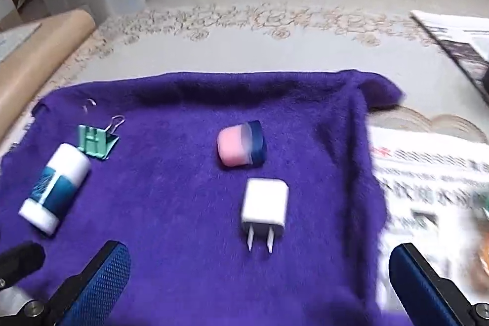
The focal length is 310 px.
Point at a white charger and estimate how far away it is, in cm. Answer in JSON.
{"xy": [263, 217], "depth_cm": 17.7}
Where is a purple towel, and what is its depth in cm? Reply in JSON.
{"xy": [299, 304], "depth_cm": 16.3}
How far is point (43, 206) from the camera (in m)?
0.193
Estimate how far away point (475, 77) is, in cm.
27.1
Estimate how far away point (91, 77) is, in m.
0.354
